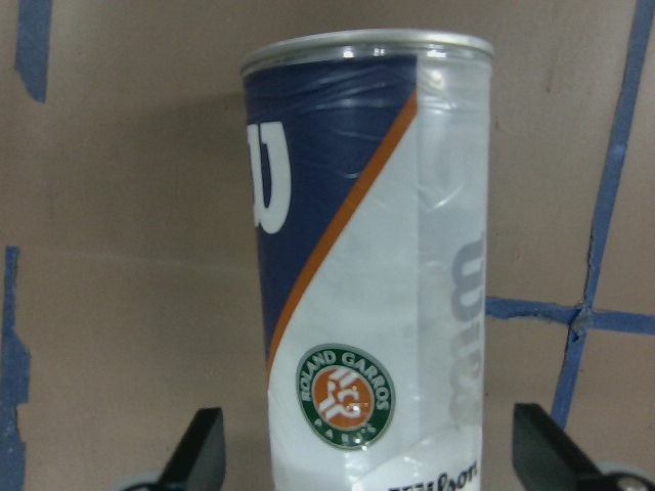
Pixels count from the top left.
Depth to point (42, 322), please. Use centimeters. Close to 17.6 cm.
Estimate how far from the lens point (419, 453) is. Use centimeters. Estimated at 13.4 cm.
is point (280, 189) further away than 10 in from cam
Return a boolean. False
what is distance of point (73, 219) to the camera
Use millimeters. Roughly 172 mm from the viewpoint.
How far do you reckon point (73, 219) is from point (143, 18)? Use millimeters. Close to 76 mm.
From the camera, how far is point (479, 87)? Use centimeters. Close to 14.0 cm.
